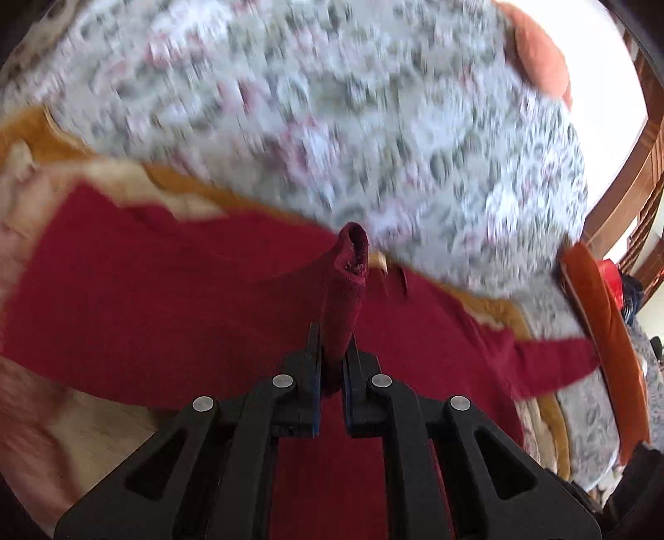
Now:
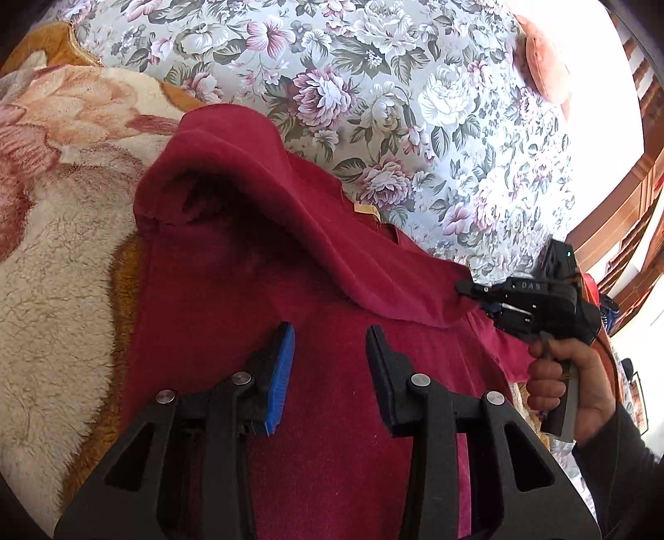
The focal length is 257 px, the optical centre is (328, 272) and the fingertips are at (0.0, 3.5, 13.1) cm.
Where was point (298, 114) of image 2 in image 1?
[289, 177]
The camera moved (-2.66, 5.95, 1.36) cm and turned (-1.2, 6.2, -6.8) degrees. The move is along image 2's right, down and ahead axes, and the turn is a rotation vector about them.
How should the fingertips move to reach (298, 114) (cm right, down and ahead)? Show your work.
In image 1: (289, 177)
Lens distortion: too large to triangulate
Estimated depth ≈ 26.7 cm
Right of the camera ≈ -3.7 cm
Down from the camera ≈ -19.1 cm
From the fingertips = (right, down, depth) − fingertips = (-3.7, -19.1, 26.7) − (0.0, 3.5, 13.1) = (-3.7, -22.6, 13.6) cm
Is that point where the fingertips would close? no
